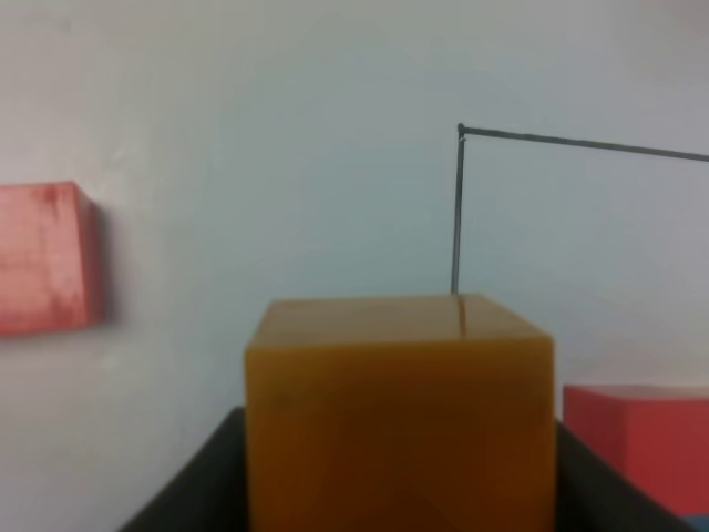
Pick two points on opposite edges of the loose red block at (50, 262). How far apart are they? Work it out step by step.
Physical span ≈ 4.3 cm
Opposite edges: (46, 184), (54, 332)
Span in the image = √((54 − 46)² + (332 − 184)²) = 148 px
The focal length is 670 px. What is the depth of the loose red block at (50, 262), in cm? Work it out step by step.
Distance = focal length × physical span ÷ span in the image = 670 × 4.3 ÷ 148 = 19.5 cm
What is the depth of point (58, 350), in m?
0.222
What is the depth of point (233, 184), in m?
0.243
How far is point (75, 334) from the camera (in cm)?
22.4
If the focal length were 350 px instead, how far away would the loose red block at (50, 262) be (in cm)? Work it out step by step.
Distance = focal length × physical span ÷ span in the image = 350 × 4.3 ÷ 148 = 10.2 cm
